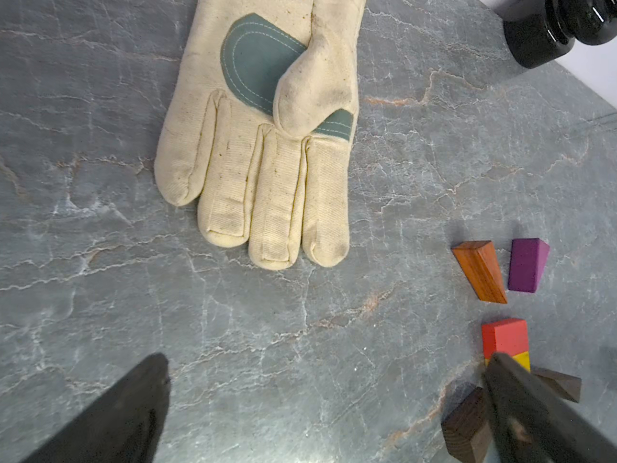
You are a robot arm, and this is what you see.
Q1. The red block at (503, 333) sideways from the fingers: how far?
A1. right: 185 millimetres

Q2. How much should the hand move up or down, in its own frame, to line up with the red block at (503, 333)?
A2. down: 182 millimetres

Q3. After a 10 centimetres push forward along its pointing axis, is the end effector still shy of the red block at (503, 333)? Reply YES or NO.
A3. YES

